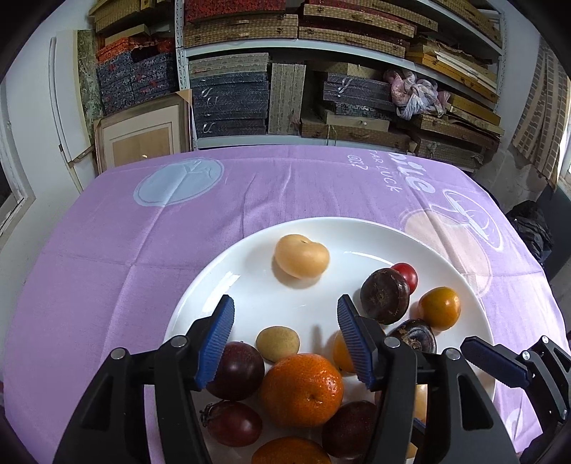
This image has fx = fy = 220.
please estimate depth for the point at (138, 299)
Around 17.8 centimetres.
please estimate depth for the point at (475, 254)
Around 23.0 centimetres.
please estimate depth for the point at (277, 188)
Around 30.7 centimetres.
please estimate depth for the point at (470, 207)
Around 31.1 centimetres.
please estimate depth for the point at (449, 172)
Around 40.8 centimetres.
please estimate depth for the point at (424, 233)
Around 25.4 centimetres.
